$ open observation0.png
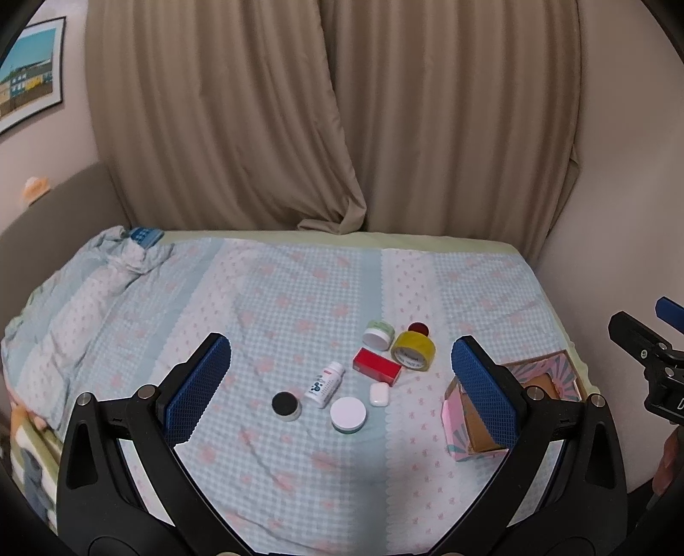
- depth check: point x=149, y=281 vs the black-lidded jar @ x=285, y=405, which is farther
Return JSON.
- {"value": "point x=149, y=281"}
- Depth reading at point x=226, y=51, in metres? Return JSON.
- {"value_m": 0.693}
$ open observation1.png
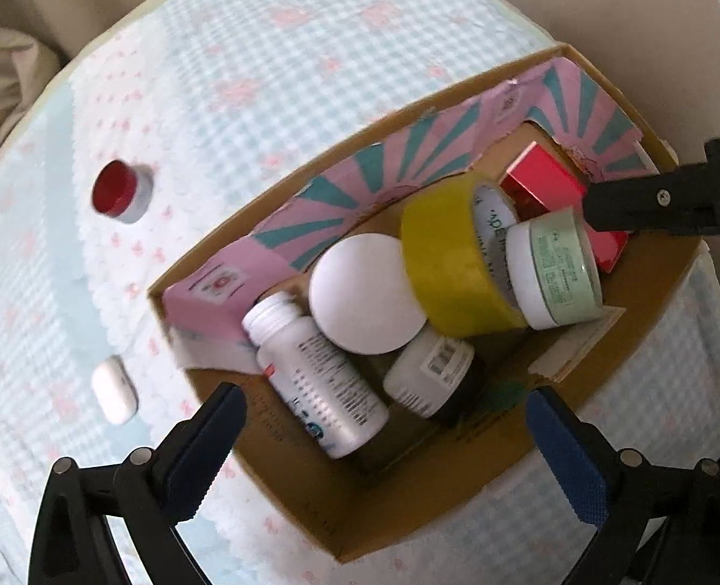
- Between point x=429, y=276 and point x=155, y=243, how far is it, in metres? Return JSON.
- {"value_m": 0.239}
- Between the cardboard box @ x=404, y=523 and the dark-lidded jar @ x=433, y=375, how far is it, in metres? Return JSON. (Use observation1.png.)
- {"value_m": 0.079}
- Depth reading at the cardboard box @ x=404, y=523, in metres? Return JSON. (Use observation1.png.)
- {"value_m": 0.119}
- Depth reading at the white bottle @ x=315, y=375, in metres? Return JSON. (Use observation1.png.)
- {"value_m": 0.174}
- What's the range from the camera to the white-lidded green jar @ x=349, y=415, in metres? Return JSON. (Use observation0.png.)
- {"value_m": 0.456}
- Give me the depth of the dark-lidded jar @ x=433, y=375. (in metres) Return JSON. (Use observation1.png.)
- {"value_m": 0.170}
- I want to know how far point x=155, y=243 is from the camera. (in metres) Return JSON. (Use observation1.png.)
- {"value_m": 0.253}
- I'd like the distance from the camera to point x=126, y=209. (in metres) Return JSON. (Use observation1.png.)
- {"value_m": 0.240}
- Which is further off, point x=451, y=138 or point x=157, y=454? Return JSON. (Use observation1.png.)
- {"value": "point x=451, y=138"}
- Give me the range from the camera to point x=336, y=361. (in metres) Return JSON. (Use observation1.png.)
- {"value_m": 0.183}
